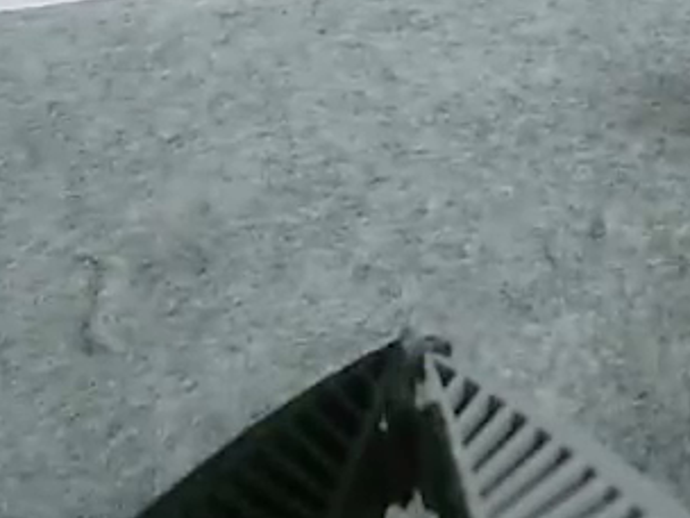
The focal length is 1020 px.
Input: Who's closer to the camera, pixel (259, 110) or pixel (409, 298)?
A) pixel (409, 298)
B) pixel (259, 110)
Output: A)
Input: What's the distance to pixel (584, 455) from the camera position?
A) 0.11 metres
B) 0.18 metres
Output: A)
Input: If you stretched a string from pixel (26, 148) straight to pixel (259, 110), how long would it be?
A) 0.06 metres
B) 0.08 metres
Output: B)
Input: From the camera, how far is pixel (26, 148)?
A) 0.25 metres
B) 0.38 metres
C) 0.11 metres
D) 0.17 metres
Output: B)
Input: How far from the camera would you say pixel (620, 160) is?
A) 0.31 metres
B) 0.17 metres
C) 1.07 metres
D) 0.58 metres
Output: A)
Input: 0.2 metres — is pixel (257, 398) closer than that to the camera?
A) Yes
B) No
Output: B)
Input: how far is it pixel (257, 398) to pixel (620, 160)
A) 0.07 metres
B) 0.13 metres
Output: B)
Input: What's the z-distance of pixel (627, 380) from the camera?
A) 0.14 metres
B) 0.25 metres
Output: B)
